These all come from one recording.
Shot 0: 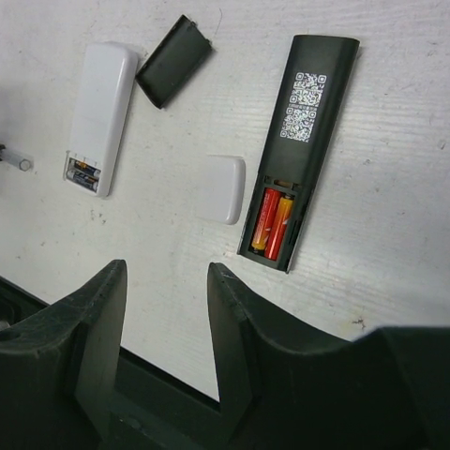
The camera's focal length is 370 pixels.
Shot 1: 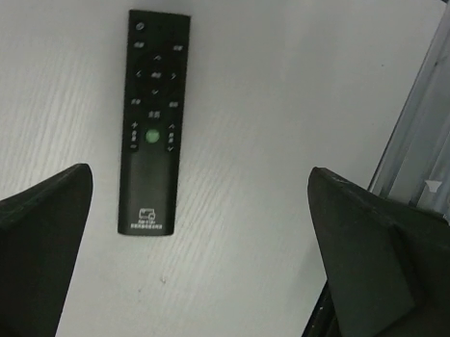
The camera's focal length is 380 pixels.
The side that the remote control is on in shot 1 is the left.
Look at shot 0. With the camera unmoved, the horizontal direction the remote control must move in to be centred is left.
